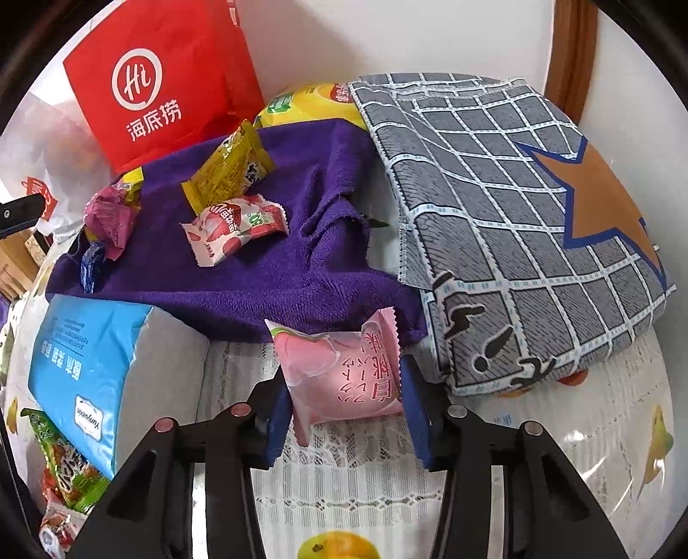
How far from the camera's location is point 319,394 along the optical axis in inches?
3.80

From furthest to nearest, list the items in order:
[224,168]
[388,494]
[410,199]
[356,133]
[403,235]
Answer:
[356,133] > [224,168] > [403,235] > [410,199] > [388,494]

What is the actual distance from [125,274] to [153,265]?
0.038 meters

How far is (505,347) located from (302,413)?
0.084 meters

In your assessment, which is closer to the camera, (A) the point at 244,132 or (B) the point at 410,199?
(B) the point at 410,199

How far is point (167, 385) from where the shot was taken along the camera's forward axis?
3.85 inches

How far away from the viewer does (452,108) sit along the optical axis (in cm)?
21.4

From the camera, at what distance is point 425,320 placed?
0.133m

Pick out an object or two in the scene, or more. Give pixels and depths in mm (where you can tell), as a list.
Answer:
- yellow packet (227, 171): 173 mm
- blue tissue pack (90, 366)
- pink peach packet (344, 374): 101 mm

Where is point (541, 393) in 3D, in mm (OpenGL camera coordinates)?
(104, -54, -108)

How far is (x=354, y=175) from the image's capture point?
161 mm

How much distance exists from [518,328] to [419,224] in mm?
65

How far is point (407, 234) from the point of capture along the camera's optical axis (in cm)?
14.4

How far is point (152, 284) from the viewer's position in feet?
0.549

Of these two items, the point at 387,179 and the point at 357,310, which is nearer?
the point at 357,310

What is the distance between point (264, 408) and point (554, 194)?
9.73 inches

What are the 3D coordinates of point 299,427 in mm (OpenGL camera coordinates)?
(-20, -54, -95)

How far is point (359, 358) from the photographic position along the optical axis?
0.106 m
